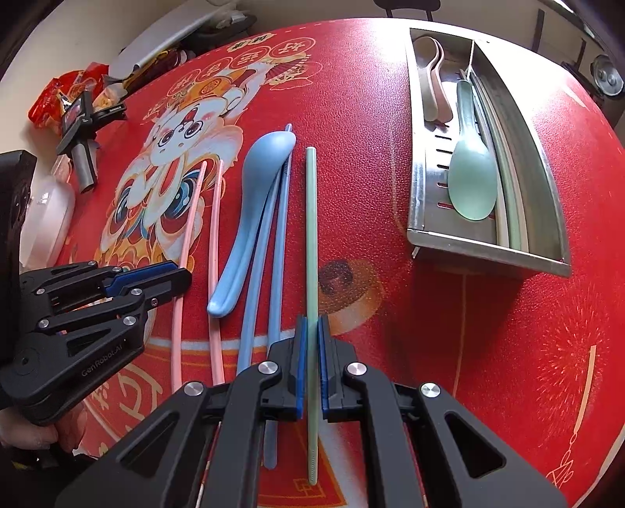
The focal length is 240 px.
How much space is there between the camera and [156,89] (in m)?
0.36

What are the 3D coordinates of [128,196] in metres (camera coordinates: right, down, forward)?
(-0.229, -0.080, 0.231)

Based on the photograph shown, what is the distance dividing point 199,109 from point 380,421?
14.03 inches

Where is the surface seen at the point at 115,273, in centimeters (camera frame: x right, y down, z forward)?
(-13.7, 0.9, 12.7)

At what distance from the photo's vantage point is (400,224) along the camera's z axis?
140 mm

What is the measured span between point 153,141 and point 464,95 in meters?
0.38

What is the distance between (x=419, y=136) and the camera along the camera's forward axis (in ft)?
0.36

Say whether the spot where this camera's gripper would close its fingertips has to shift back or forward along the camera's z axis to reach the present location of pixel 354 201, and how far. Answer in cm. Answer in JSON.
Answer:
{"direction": "forward", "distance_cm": 2.3}

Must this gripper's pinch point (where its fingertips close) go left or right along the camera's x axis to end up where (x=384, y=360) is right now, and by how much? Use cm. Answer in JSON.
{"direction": "right", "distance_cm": 3.9}

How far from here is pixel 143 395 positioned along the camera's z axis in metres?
0.15

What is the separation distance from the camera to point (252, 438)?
0.05 meters

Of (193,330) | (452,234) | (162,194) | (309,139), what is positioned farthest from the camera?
(162,194)

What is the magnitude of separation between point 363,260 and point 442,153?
4.10 inches

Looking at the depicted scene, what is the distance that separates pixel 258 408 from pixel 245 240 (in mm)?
113

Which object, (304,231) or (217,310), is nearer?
(217,310)

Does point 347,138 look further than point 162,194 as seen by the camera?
No

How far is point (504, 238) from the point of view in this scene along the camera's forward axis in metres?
0.11

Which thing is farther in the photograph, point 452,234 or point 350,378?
point 452,234

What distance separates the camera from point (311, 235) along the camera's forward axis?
0.15 metres

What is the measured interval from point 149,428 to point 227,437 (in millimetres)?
26

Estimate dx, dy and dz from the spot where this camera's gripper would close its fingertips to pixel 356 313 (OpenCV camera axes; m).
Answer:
(0.025, -0.007, 0.001)

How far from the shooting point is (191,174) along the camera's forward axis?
7.98 inches

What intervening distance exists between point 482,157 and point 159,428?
20.9cm

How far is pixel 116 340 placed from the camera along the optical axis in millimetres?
76

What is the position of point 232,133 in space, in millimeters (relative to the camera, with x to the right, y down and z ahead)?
(-78, -126, 207)

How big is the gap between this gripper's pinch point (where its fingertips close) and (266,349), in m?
0.03

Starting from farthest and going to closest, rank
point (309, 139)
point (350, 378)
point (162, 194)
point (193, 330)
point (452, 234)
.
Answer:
point (162, 194), point (309, 139), point (193, 330), point (452, 234), point (350, 378)
